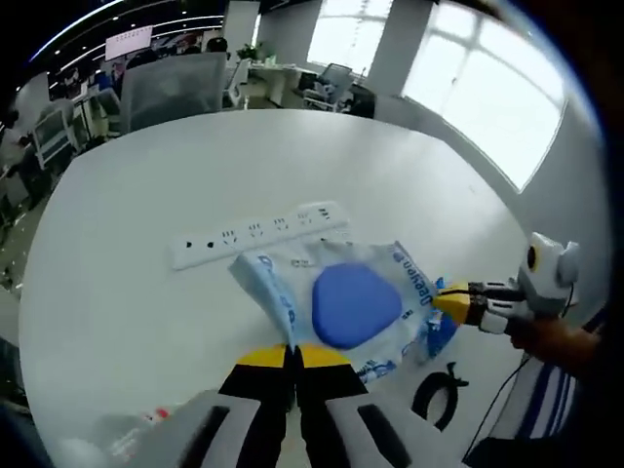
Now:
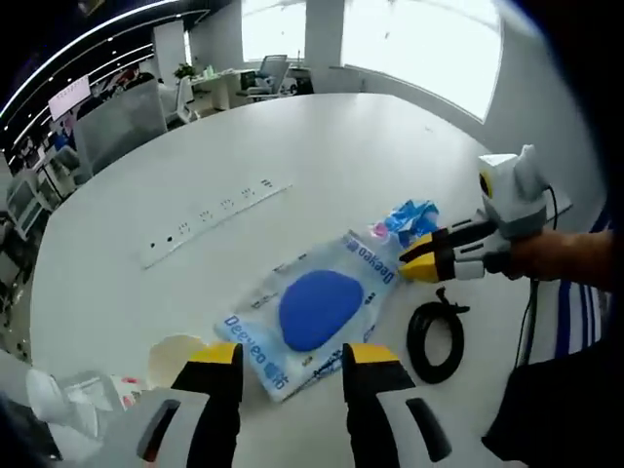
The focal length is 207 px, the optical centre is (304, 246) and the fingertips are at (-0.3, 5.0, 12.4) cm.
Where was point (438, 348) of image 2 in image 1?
[435, 411]
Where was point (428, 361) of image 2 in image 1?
[426, 418]
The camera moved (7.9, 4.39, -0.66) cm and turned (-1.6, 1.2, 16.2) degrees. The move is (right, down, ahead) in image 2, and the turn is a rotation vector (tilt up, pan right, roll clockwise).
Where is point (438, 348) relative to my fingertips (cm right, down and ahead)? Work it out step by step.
In image 1: (435, 411)
Lens distortion: too large to triangulate
Depth ≈ 20.3 cm
Right of the camera ≈ 17.3 cm
Down from the camera ≈ 13.2 cm
Offset = (right, down, depth) - fingertips = (17.3, 13.2, 20.3) - (-0.3, 5.0, 12.4) = (17.6, 8.2, 7.9) cm
Between the fingers? no
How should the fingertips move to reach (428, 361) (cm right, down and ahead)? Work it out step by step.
In image 1: (426, 418)
Lens distortion: too large to triangulate
Depth ≈ 19.5 cm
Right of the camera ≈ 15.5 cm
Down from the camera ≈ 14.3 cm
Offset = (right, down, depth) - fingertips = (15.5, 14.3, 19.5) - (-0.3, 5.0, 12.4) = (15.8, 9.3, 7.1) cm
Between the fingers? no
